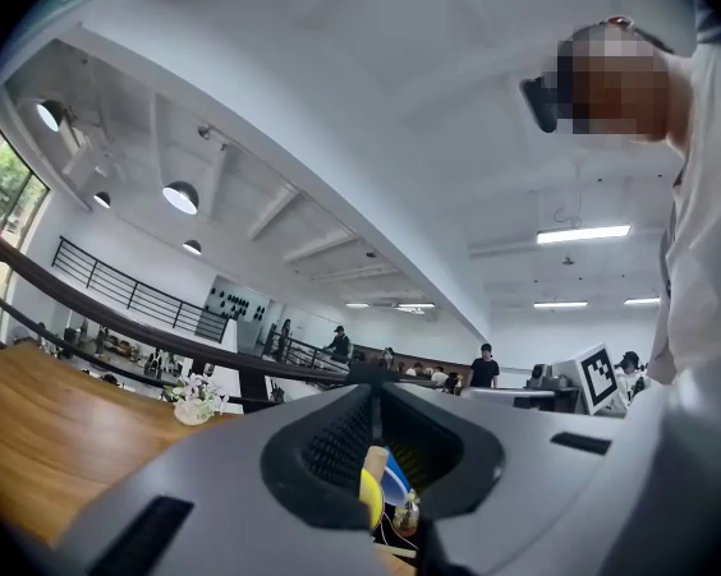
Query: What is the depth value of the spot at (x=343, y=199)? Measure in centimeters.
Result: 131.9 cm
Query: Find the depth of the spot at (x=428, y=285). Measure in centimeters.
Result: 236.1 cm
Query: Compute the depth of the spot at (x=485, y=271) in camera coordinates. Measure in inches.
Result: 156.2 in
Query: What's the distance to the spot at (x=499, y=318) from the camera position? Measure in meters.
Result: 5.042 m
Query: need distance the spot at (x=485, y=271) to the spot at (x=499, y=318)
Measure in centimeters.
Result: 217.2 cm
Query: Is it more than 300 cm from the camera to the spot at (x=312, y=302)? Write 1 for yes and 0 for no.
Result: 1
